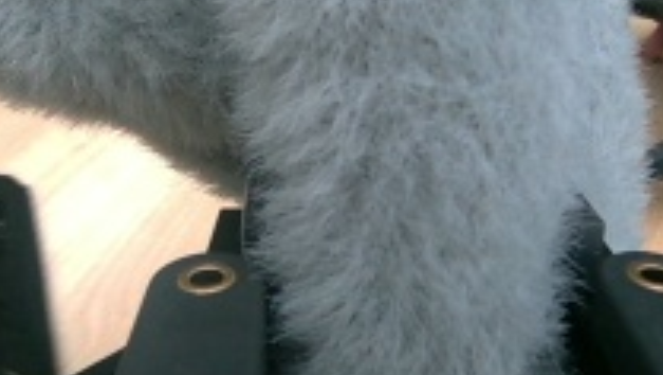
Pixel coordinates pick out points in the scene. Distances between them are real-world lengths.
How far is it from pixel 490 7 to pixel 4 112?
0.986 ft

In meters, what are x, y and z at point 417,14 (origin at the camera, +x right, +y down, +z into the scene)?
(0.009, -0.019, 0.075)

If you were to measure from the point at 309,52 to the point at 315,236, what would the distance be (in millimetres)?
21

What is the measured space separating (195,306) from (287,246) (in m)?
0.012

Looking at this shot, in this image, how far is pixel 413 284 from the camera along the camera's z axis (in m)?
0.076

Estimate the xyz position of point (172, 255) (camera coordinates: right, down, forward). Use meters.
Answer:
(-0.070, 0.030, 0.307)

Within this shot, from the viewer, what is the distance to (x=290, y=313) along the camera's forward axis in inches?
3.09

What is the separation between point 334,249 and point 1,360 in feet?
0.758

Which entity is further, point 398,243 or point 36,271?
point 36,271

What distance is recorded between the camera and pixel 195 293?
75 millimetres

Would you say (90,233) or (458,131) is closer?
(458,131)

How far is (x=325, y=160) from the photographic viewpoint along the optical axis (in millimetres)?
77

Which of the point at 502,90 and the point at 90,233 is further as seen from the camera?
the point at 90,233

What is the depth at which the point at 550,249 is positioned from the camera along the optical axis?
80 millimetres

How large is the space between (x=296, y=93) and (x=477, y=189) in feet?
0.075

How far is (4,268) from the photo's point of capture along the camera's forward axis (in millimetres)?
278

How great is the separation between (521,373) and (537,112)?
0.098 ft

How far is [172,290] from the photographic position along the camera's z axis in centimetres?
7.6

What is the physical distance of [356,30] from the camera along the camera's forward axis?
0.248 ft

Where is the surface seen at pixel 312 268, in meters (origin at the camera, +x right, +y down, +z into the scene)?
(-0.002, 0.009, 0.078)

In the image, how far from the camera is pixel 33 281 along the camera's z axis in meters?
0.282
